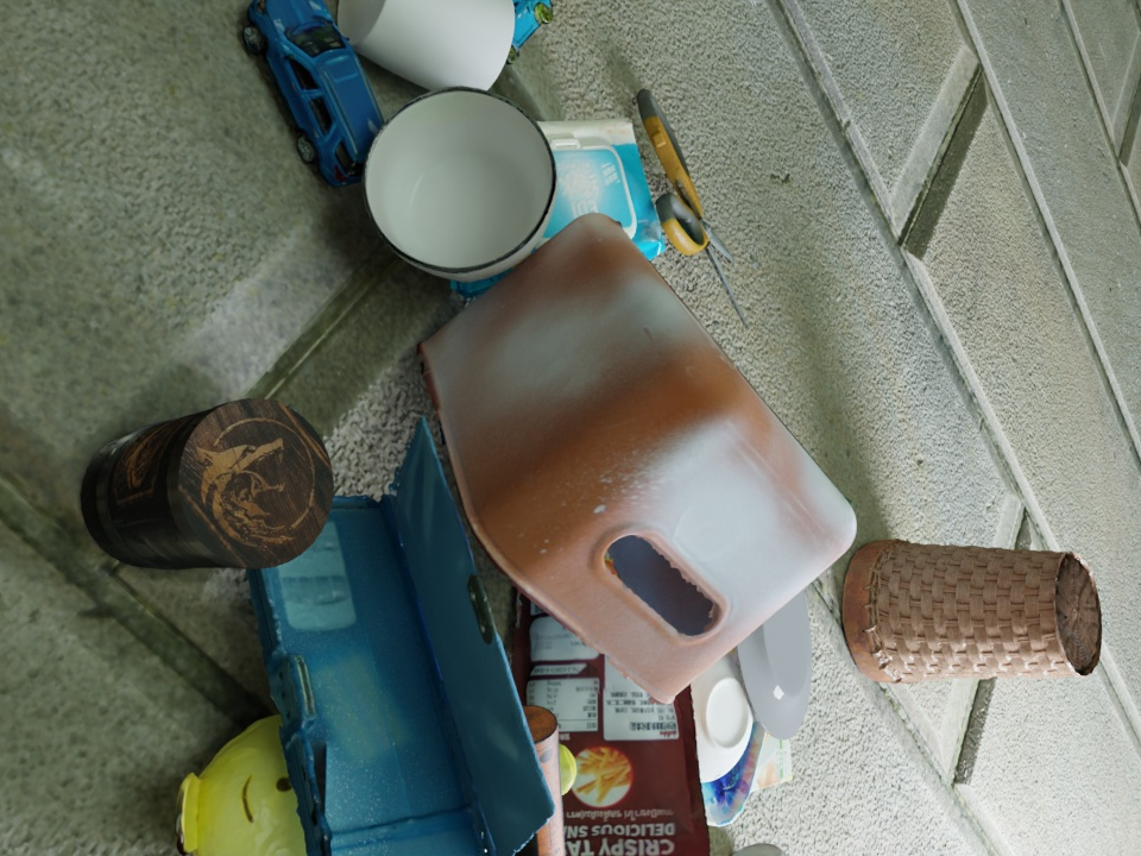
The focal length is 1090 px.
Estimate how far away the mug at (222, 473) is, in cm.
55.5
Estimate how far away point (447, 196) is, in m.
0.64
